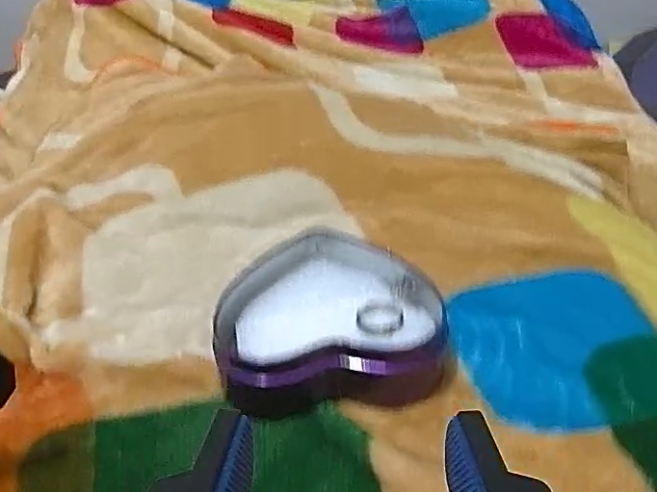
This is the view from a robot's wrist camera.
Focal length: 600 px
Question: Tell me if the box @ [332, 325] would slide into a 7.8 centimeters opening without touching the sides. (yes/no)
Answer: no

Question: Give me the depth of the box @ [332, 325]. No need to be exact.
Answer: 10 inches

